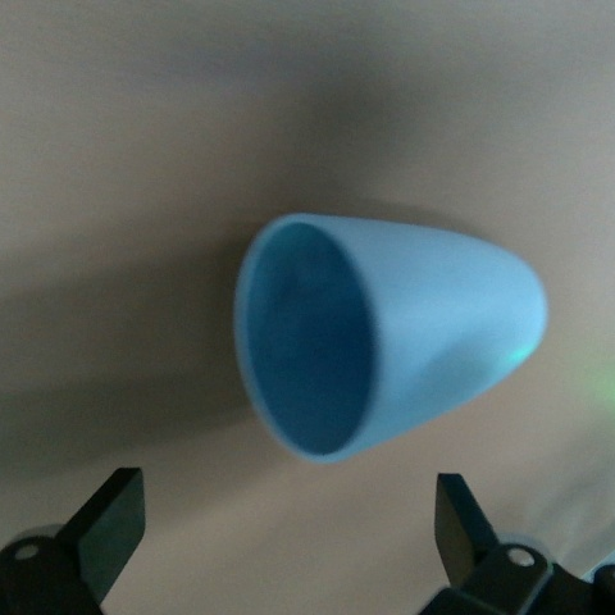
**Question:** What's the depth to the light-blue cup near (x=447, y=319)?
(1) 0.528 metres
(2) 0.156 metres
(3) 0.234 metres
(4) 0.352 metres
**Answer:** 2

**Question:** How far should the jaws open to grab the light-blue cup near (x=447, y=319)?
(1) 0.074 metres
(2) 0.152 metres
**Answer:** 1

